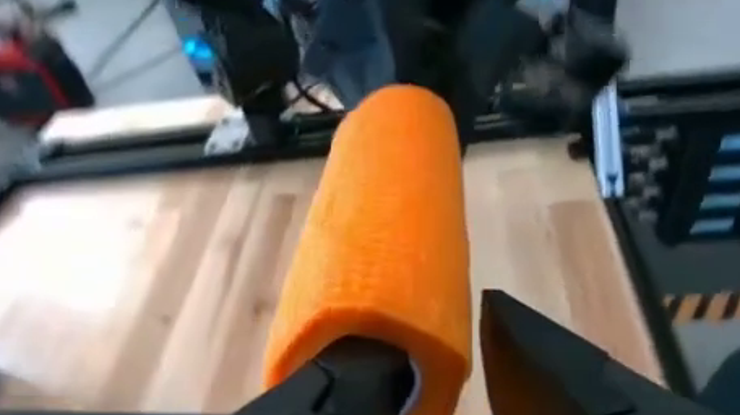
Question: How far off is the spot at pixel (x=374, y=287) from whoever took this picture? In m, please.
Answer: 0.094m

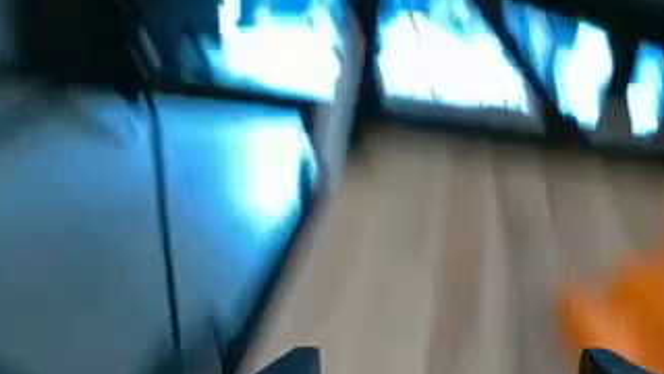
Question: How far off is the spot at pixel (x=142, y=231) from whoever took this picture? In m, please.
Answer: 1.907m

